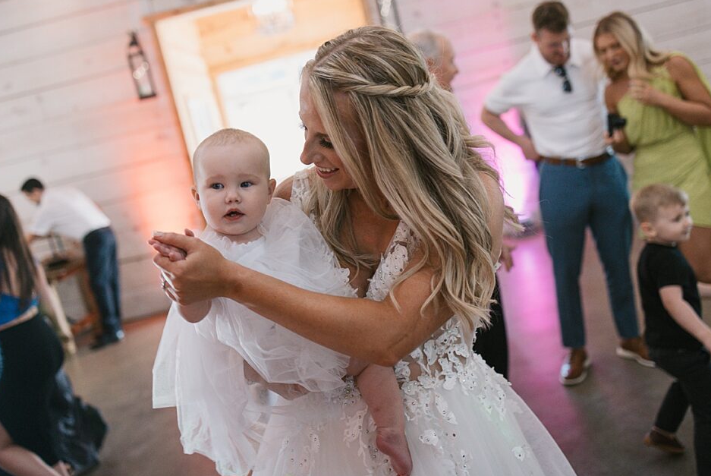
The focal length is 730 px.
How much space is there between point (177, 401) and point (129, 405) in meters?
3.21

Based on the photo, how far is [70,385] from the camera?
3.85m

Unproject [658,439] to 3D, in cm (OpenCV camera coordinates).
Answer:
(117, 78, 285)

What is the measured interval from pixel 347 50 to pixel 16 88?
620 cm

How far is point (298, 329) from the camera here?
4.35 feet

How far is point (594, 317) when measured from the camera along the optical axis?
4414 mm

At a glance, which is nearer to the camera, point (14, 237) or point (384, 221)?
point (384, 221)

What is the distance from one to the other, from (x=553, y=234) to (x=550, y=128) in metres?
0.53

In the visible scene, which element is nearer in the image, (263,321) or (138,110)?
(263,321)

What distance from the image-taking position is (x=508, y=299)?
5221mm

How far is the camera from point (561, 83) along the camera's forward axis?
3640 millimetres

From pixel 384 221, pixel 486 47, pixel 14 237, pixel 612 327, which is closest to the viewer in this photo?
pixel 384 221

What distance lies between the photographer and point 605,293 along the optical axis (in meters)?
4.83

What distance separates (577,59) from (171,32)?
4177 millimetres

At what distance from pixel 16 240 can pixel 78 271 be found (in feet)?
11.4

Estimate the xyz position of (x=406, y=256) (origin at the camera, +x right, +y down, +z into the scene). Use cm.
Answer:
(11, 4, 154)

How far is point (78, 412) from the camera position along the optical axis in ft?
12.6

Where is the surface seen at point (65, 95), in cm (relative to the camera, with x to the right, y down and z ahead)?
(-265, -131, 667)

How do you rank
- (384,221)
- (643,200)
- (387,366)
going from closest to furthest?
(387,366)
(384,221)
(643,200)

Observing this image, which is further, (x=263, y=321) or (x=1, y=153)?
(x=1, y=153)

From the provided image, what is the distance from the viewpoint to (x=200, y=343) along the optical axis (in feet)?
5.05

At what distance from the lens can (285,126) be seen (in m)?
8.37

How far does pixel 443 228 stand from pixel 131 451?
304 cm
